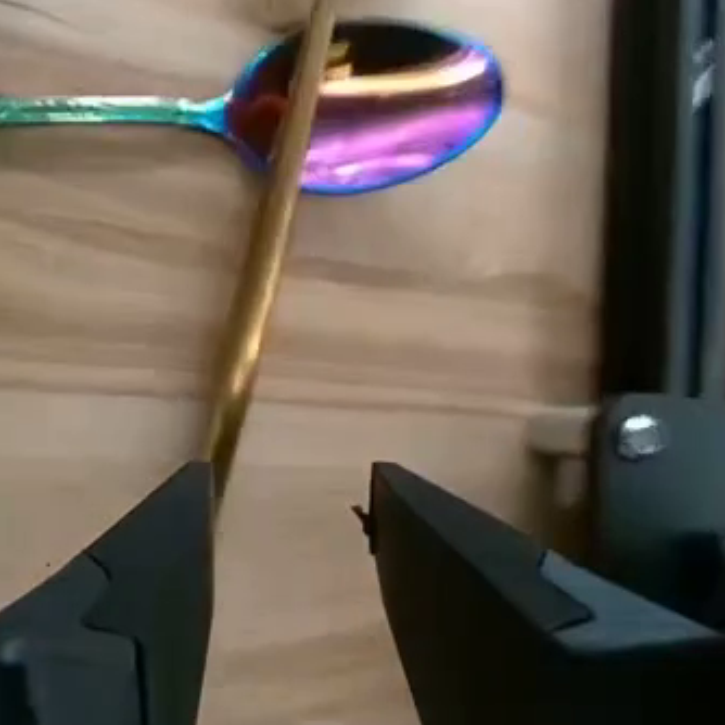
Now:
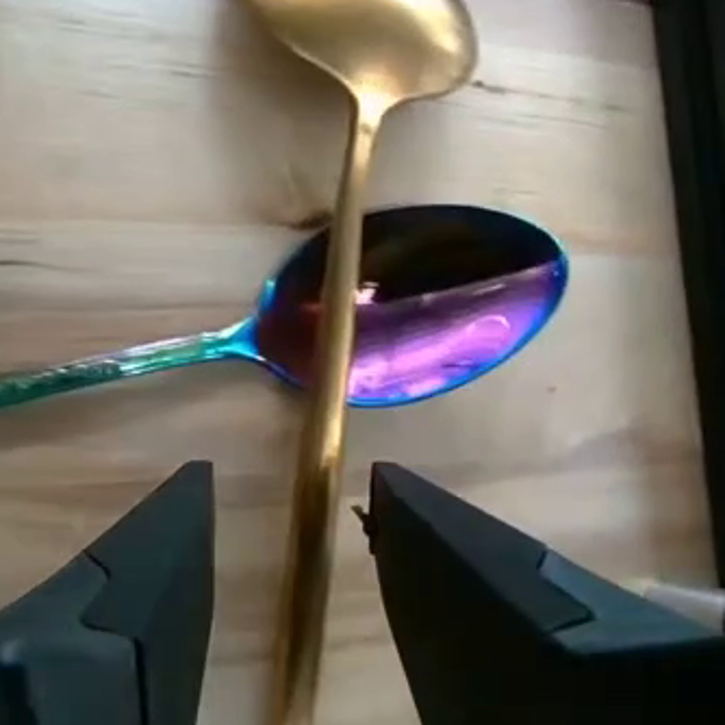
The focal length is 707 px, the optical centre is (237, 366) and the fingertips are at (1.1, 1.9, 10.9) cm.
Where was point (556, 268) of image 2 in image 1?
[495, 87]
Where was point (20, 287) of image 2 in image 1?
[21, 28]
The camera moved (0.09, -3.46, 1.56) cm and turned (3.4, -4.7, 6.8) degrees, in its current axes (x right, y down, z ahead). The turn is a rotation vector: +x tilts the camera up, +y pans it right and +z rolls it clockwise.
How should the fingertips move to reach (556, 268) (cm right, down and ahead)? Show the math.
In image 1: (495, 87)
Lens distortion: small
Corrected for the turn = (495, 87) rotated by (-3.4, 4.7, -6.8) degrees = (523, 94)
Disparity in y = 94 - 268 = -174 px
Pixels from centre = 94 - 366 = -272 px
Depth = (focal length × move down - pixels from centre × move ahead) / disparity = (707 × (-3.46) - (-272) × 1.56) / (-174) = (-2446.22 - (-424.32)) / (-174) = -2021.9 / (-174) = 11.6 cm
Right of the camera = (x - centre x) × depth / focal length = (556 - 237) × 11.6 / 707 = 5.2 cm
Down from the camera = (y - centre y) × depth / focal length = (268 - 366) × 11.6 / 707 = -1.6 cm
From the fingertips = (right, down, depth) - fingertips = (5.2, -1.6, 11.6) - (1.1, 1.9, 10.9) = (4.1, -3.5, 0.7) cm
Between the fingers? no
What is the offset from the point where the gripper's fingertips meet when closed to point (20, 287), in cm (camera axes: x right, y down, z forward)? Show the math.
In image 1: (21, 28)
Lens distortion: small
Corrected for the turn = (21, 28) rotated by (-3.4, 4.7, -6.8) degrees = (53, 108)
Disparity in y = 108 - 287 = -179 px
Pixels from centre = 108 - 366 = -258 px
Depth = (focal length × move down - pixels from centre × move ahead) / disparity = (707 × (-3.46) - (-258) × 1.56) / (-179) = (-2446.22 - (-402.48)) / (-179) = -2043.74 / (-179) = 11.4 cm
Right of the camera = (x - centre x) × depth / focal length = (20 - 237) × 11.4 / 707 = -3.5 cm
Down from the camera = (y - centre y) × depth / focal length = (287 - 366) × 11.4 / 707 = -1.3 cm
From the fingertips = (right, down, depth) - fingertips = (-3.5, -1.3, 11.4) - (1.1, 1.9, 10.9) = (-4.6, -3.2, 0.5) cm
Between the fingers? no
